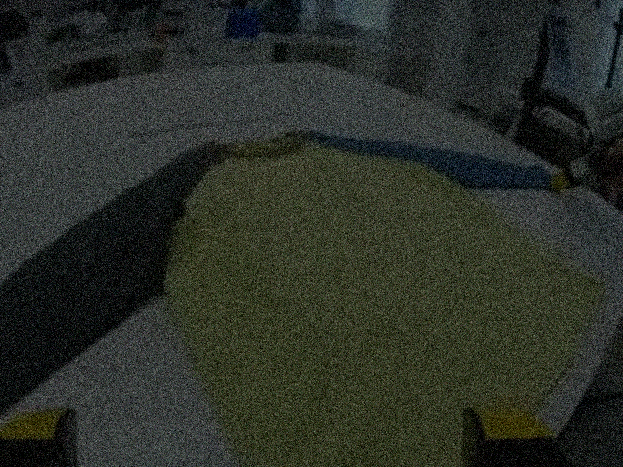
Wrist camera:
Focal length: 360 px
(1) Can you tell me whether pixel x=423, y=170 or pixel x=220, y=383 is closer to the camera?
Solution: Pixel x=220, y=383
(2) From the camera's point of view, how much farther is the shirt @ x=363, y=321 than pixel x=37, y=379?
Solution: 7.6 centimeters
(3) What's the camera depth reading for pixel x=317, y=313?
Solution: 22.8 centimeters
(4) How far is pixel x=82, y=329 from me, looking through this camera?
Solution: 18.5 centimeters
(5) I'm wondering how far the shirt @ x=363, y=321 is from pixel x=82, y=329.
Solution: 18.2 centimeters
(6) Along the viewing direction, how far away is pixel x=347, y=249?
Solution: 28.9 centimeters
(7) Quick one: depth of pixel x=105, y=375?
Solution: 16.6 centimeters
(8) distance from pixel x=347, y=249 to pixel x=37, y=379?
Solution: 24.4 centimeters
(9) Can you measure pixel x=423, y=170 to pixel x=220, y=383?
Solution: 34.8 centimeters
